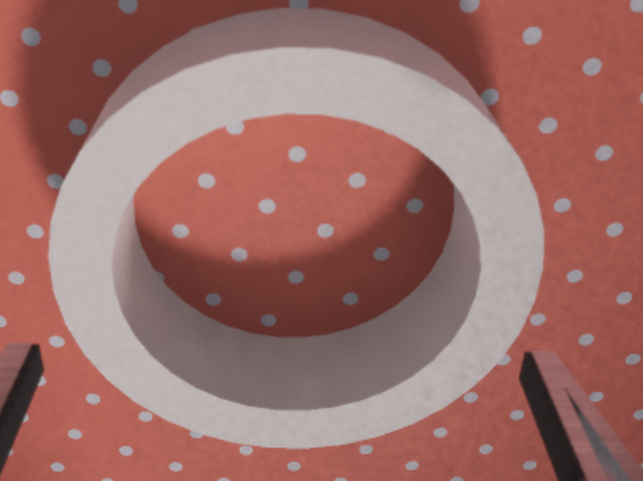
Along the direction of approach, how far does the roll of tape at pixel (316, 370) lie ahead of the tips?
Answer: roughly 4.5 cm
how much to move the arm left or right and up or down so it lines up with the roll of tape at pixel (316, 370)
Answer: 0.8 cm to the right, 4.8 cm down
Question for the scene: gripper goes 2 cm ahead in its facing direction — is the point at (283, 37) still beyond it?
Answer: yes
